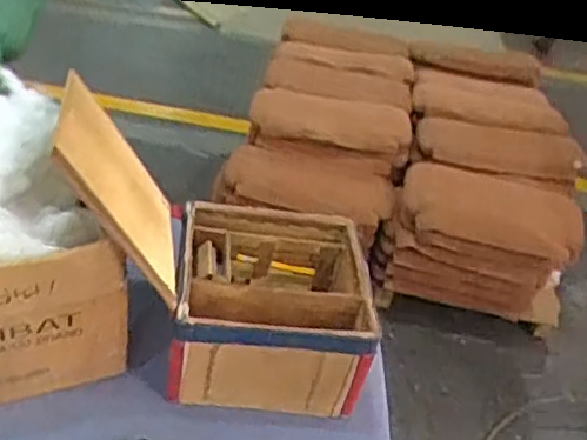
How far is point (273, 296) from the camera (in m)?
0.781
